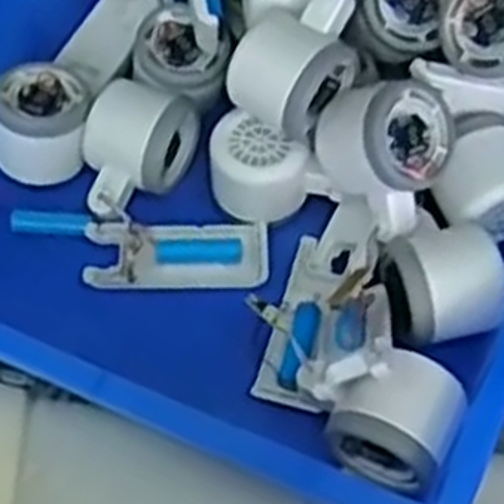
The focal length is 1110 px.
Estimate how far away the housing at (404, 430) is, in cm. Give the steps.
Edge pixels: (424, 356), (367, 478)
Actual size: about 6.8 cm
Size in pixels = sqrt((424 - 367)^2 + (478 - 356)^2) = 135 px
Distance from the camera = focal length * actual size / size in pixels = 1110 * 6.8 / 135 = 55.9 cm
